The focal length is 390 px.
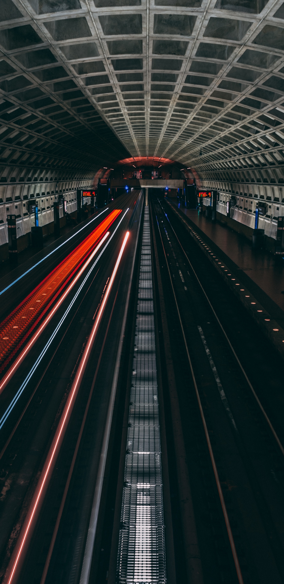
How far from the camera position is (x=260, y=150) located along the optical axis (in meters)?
25.1

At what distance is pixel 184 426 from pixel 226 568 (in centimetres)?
382

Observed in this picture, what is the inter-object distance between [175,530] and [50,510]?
2467 millimetres

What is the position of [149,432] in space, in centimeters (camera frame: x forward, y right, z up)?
(970, 18, -355)

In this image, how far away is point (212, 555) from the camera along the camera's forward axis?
22.2 ft

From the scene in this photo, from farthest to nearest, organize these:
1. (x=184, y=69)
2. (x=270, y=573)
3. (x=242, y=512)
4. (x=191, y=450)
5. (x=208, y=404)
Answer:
(x=184, y=69)
(x=208, y=404)
(x=191, y=450)
(x=242, y=512)
(x=270, y=573)

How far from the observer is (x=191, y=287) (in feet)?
75.0

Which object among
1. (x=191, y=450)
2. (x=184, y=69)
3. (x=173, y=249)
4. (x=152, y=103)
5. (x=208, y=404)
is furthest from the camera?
(x=173, y=249)

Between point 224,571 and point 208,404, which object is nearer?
point 224,571

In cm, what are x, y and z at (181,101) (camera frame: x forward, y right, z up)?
(2003, 206, 991)

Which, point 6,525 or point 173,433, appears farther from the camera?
point 173,433

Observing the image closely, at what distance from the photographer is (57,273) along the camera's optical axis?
23.8 m

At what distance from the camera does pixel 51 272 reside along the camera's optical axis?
23.8m

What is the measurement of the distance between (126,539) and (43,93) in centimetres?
1634

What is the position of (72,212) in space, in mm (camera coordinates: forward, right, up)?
(56531, -10197, 11643)

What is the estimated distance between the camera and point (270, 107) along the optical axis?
16188mm

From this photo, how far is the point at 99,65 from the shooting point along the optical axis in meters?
14.6

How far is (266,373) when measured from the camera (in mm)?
12844

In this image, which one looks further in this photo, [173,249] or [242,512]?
[173,249]

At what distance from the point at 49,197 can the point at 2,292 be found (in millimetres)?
24689

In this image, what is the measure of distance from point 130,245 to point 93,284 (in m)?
12.1

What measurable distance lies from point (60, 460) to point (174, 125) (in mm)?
26462

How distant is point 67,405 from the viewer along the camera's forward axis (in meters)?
10.7
